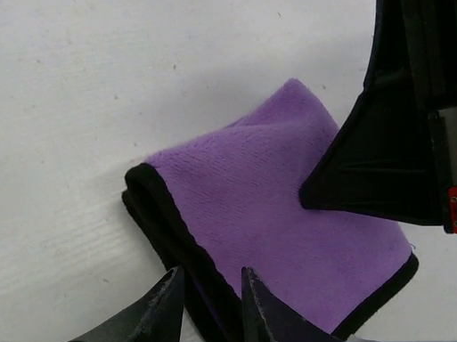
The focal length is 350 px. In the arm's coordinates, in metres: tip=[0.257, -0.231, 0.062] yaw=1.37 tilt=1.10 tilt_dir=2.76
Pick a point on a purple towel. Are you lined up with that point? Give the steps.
Purple towel: at (214, 202)
Spot straight below the gripper: (199, 275)
Error right in the picture ≈ 0.007 m
Error up in the picture ≈ 0.037 m
Picture right, in the arm's axes = (cos(yaw), sin(yaw)) = (cos(1.37), sin(1.37)) = (0.199, 0.980)
Picture up, in the arm's axes = (-sin(yaw), cos(yaw)) = (-0.980, 0.199)
Move = error right * picture right + error up * picture up = 0.007 * (0.199, 0.980) + 0.037 * (-0.980, 0.199) = (-0.035, 0.014) m
Target = tip + move = (0.257, -0.231) + (-0.035, 0.014) = (0.222, -0.217) m
Distance to move = sqrt((-0.035)^2 + 0.014^2) = 0.038 m
Lined up (within 0.02 m)? 0.038 >= 0.02, so no
